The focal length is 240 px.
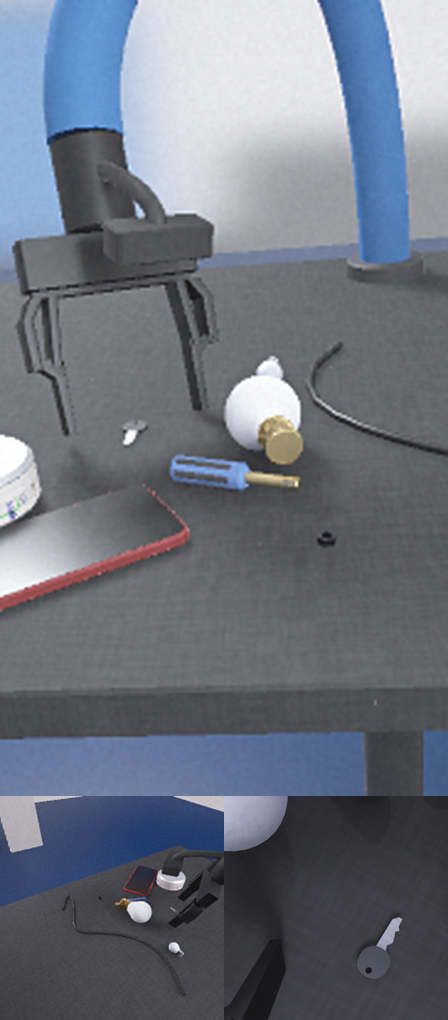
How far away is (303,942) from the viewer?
142 millimetres

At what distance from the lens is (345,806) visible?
0.445ft

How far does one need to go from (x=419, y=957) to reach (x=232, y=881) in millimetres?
117

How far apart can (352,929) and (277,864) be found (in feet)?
0.184

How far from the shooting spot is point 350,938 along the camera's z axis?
5.59 inches

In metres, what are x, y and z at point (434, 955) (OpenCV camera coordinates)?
(0.060, 0.029, 0.143)

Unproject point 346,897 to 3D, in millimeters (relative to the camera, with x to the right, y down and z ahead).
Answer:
(6, -6, 140)

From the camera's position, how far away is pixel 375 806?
135 mm

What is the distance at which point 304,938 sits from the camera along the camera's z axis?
0.466 feet

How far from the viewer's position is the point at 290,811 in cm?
13.6

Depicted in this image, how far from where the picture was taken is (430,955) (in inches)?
5.62

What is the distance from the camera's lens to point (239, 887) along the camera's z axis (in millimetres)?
140

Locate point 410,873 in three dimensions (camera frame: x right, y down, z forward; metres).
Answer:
(0.044, -0.020, 0.138)

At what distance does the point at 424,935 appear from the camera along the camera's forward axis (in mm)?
142
